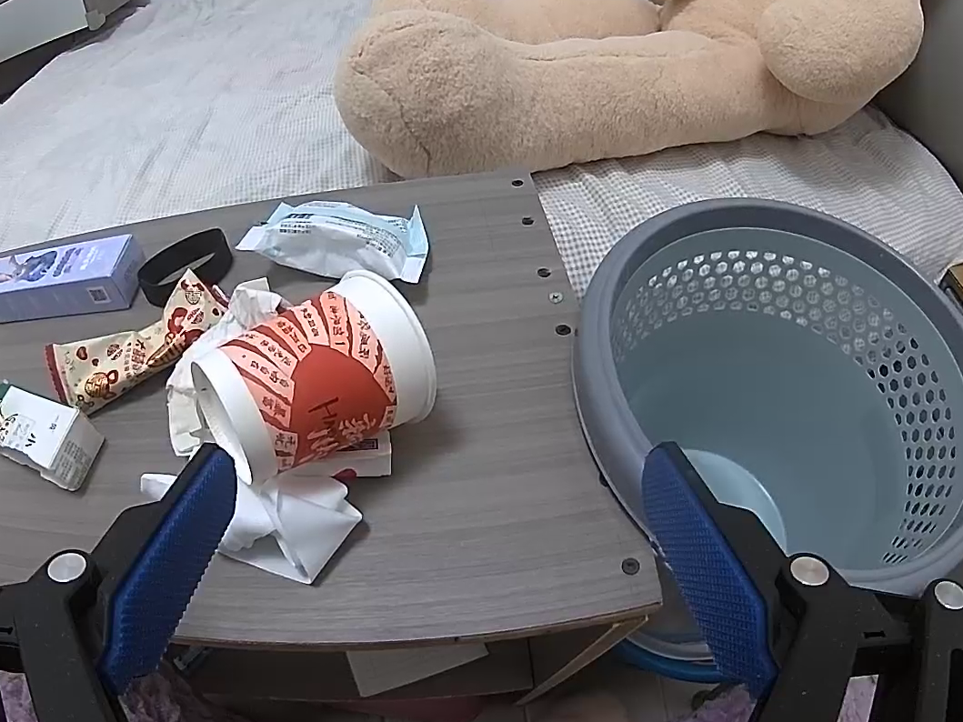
From where this photo was taken, how far away is the pale blue plastic packet? Answer: 31.6 cm
Give the pixel coordinates of the grey perforated bin. Answer: column 800, row 384
Locate a white tissue with one point. Answer: column 291, row 522
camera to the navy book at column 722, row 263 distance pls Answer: no navy book in view
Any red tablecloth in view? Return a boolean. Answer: false
